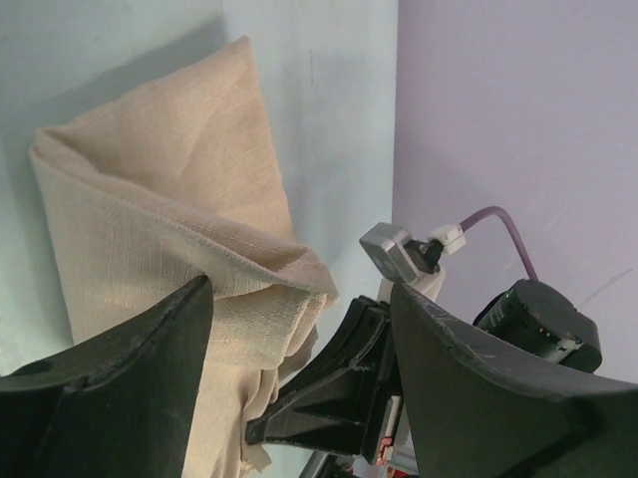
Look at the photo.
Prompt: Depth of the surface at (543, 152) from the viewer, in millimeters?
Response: 558 mm

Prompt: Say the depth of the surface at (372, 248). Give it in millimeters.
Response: 310 mm

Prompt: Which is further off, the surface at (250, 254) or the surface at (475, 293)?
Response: the surface at (475, 293)

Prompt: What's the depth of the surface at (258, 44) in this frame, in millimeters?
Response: 266 mm

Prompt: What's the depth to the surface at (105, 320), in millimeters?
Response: 161 mm

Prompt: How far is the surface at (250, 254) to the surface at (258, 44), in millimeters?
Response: 174 mm

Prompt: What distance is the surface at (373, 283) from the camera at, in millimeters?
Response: 578 mm

